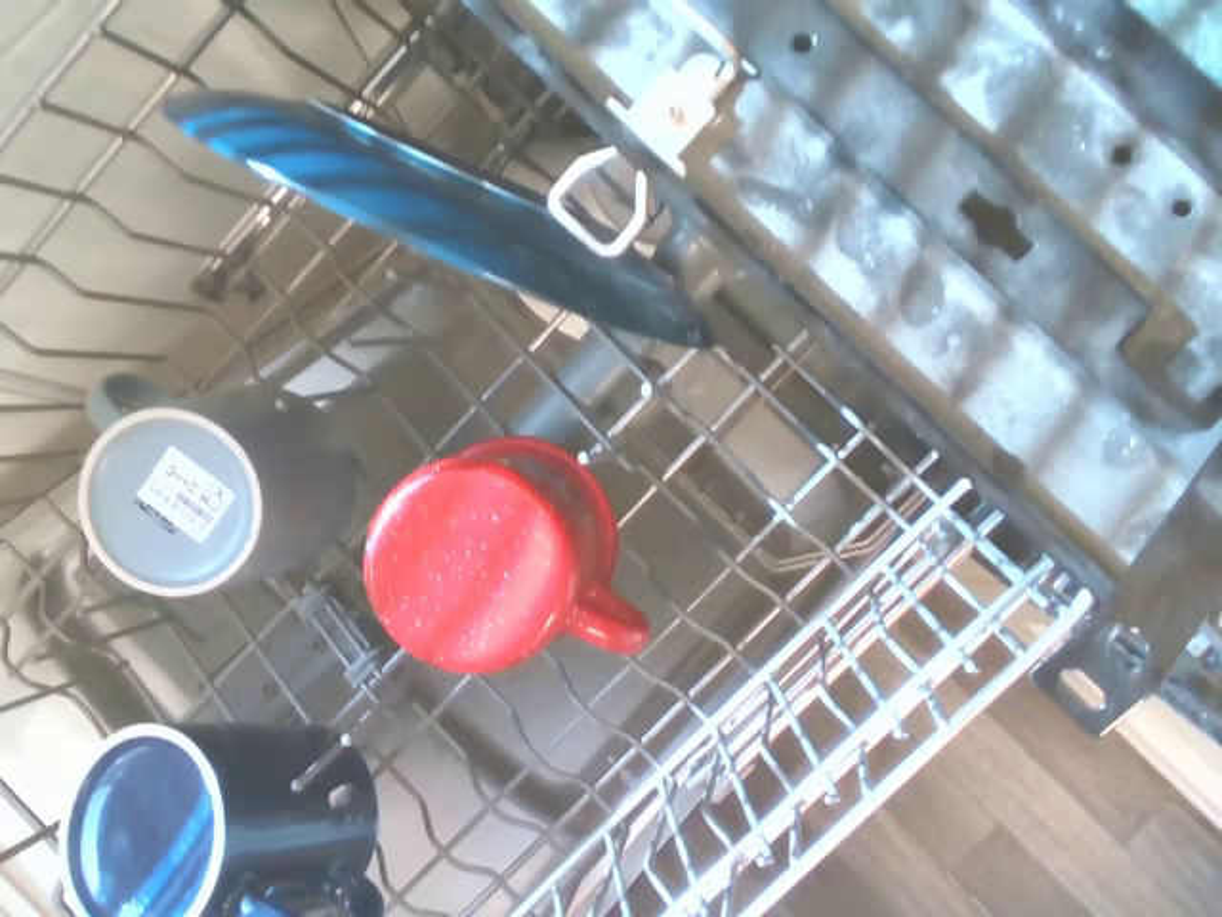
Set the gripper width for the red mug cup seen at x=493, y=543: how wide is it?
approx. 103mm

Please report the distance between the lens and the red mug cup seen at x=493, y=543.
approx. 411mm

